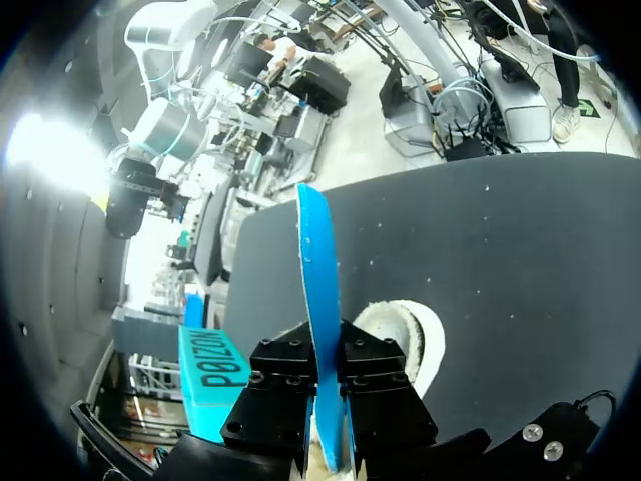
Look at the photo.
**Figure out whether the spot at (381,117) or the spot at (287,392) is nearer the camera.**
The spot at (287,392)

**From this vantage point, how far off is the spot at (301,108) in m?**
1.76 metres

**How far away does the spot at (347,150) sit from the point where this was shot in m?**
1.56 metres

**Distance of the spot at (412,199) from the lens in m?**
0.21 metres

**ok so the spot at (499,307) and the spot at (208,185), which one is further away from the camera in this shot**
The spot at (208,185)

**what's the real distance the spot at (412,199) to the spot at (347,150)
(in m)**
1.52 metres

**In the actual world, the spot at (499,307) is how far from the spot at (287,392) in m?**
0.16 metres

